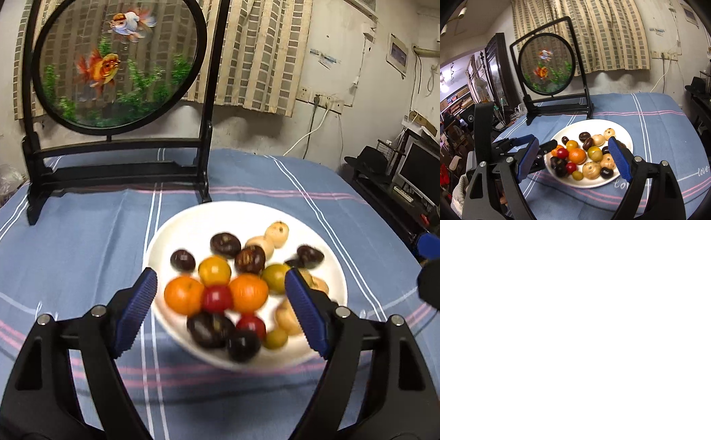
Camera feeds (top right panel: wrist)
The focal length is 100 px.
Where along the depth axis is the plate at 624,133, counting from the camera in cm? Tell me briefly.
28.5 cm or so.

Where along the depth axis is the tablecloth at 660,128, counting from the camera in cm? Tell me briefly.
I'd estimate 25.8 cm.

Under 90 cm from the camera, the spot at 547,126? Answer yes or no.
Yes

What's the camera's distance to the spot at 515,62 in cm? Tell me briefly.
The camera is 44.6 cm from the spot at 515,62.

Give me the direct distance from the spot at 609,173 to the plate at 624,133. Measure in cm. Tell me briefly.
Best guess: 14.3 cm.

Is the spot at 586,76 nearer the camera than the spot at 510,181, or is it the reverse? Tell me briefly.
It's the spot at 510,181.

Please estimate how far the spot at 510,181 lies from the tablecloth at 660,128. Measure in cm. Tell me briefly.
They're about 39.4 cm apart.

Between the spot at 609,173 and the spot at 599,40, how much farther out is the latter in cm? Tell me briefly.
57.0 cm, approximately.

